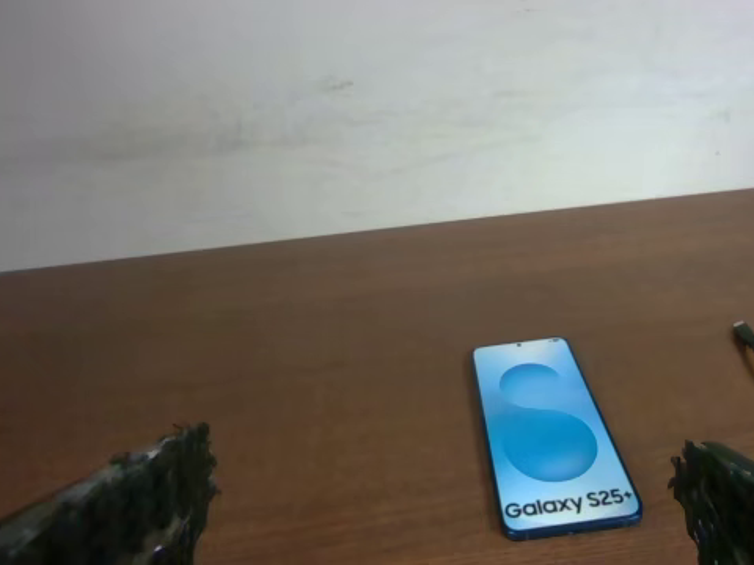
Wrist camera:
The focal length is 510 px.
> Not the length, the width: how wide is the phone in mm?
74 mm.
